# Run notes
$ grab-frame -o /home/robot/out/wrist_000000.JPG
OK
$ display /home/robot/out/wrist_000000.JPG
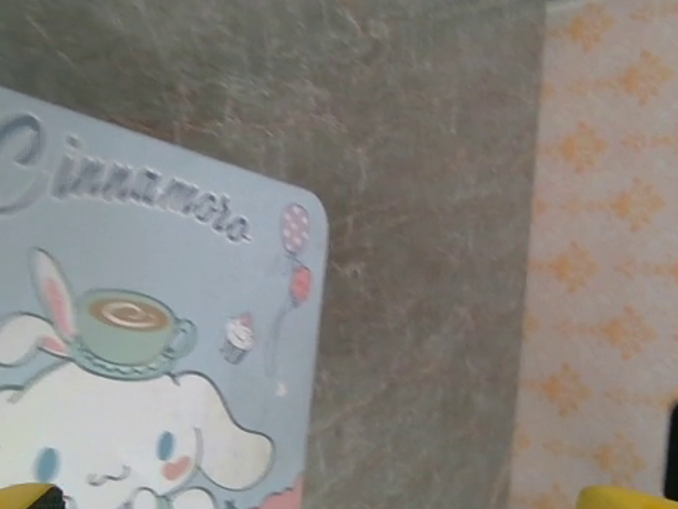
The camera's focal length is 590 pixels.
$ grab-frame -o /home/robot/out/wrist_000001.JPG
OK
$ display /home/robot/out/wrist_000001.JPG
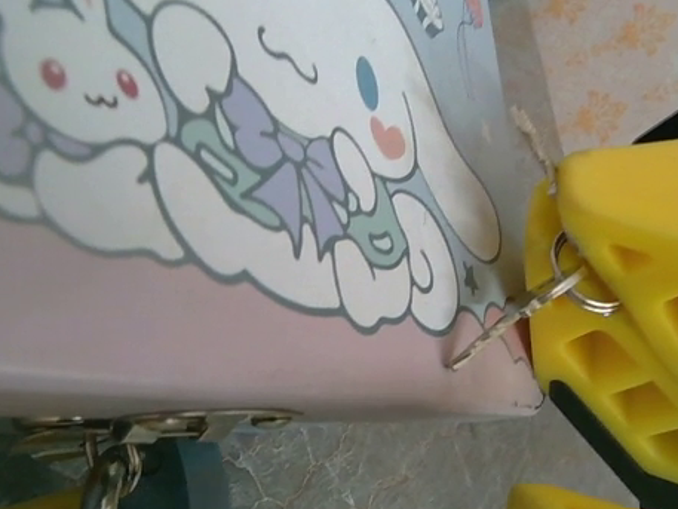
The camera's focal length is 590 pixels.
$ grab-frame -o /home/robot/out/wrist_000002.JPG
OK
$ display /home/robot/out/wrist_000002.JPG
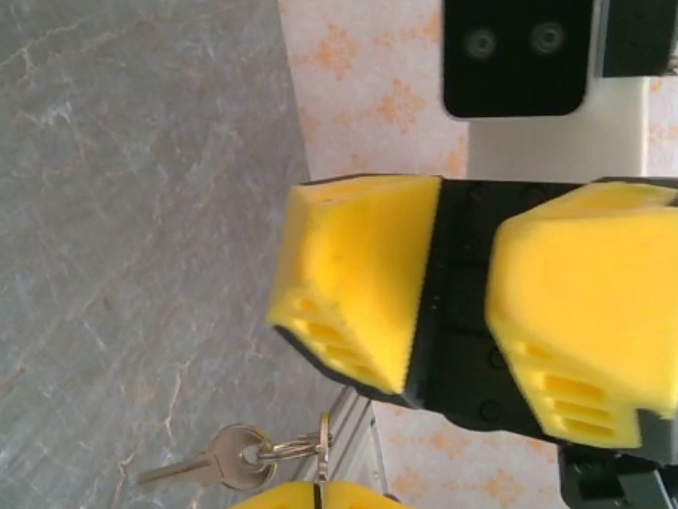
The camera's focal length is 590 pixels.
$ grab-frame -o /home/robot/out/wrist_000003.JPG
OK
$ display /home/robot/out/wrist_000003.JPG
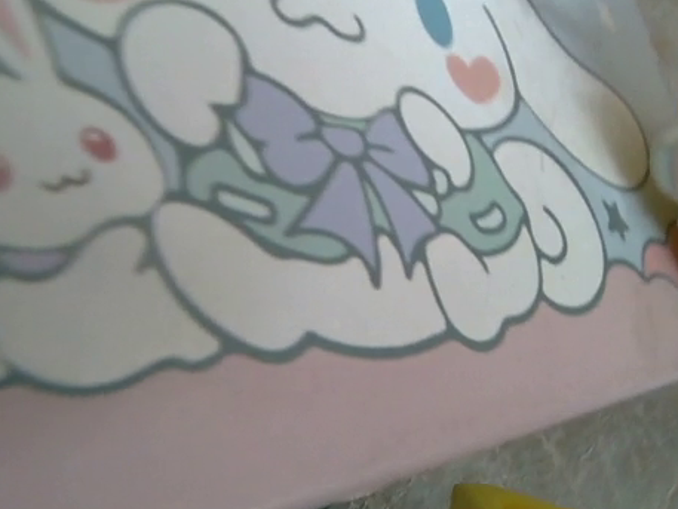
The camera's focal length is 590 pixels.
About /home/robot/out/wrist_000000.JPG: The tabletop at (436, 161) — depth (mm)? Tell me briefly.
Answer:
Roughly 465 mm.
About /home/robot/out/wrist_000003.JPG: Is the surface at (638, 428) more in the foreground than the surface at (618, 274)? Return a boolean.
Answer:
False
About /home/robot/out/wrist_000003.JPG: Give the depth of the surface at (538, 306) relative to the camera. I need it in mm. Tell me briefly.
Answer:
Looks like 64 mm.
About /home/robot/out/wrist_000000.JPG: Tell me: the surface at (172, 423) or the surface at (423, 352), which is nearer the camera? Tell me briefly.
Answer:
the surface at (172, 423)
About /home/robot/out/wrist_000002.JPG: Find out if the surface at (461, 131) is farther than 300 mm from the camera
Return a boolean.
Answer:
True
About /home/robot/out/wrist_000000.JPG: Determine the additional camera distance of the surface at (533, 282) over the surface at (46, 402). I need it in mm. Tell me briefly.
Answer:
The surface at (533, 282) is farther by 586 mm.
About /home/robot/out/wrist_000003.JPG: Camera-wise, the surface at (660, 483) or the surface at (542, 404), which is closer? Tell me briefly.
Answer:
Closer: the surface at (542, 404)
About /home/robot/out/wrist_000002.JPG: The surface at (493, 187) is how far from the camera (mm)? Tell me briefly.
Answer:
165 mm from the camera.
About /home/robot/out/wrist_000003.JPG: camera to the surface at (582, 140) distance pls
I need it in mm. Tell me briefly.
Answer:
Estimated at 80 mm.
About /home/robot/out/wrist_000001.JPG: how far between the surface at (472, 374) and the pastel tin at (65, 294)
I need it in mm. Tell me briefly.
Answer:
About 67 mm.
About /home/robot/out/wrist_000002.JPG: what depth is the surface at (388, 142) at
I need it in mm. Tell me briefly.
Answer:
I'd say 669 mm.
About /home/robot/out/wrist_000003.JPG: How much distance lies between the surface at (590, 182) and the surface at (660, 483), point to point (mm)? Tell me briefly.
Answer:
It comes to 184 mm.
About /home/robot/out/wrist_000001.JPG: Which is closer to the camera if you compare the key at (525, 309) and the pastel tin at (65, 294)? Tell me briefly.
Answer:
It looks like the pastel tin is nearer.
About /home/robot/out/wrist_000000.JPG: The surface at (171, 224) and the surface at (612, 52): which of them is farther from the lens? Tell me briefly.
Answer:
The surface at (612, 52) is farther.
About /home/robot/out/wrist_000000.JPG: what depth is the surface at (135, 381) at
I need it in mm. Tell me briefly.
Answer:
Roughly 149 mm from the viewpoint.
